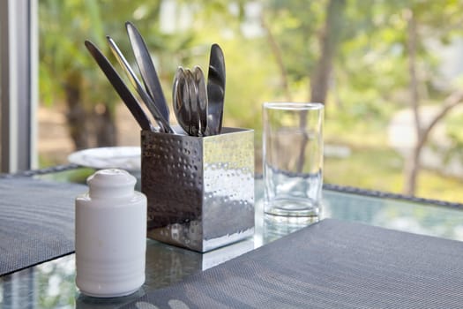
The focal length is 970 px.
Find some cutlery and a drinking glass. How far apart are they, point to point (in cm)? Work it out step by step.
Cutlery: pixel (147, 69), depth ≈ 89.5 cm
Drinking glass: pixel (293, 158), depth ≈ 98.1 cm
Gap in the image plane ≈ 16.2 cm
Depth gap = 98.1 − 89.5 = 8.6 cm
Straight-line distance = √(gap in the image plane² + depth gap²) = √(16.2² + 8.6²) = 18.3 cm
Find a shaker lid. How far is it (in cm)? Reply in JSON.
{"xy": [111, 183], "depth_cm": 73.3}
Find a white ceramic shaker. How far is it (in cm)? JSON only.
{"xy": [110, 236], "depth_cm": 73.6}
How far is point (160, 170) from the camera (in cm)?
87.6
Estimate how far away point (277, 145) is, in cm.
98.2
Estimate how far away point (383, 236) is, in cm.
91.4
